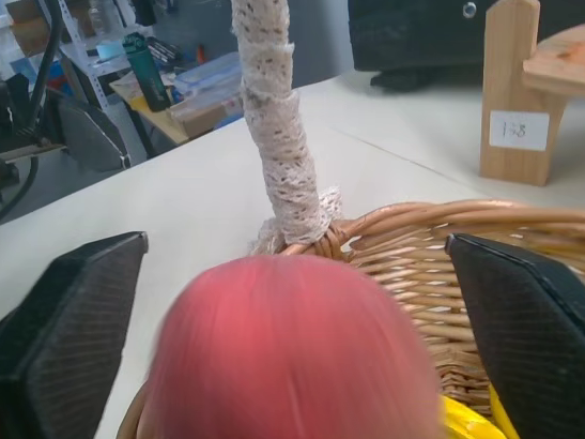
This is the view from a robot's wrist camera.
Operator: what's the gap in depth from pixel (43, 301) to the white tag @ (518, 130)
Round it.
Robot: Around 27 cm
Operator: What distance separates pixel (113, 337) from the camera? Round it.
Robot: Around 8 cm
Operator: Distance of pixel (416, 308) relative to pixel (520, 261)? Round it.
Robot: Around 13 cm
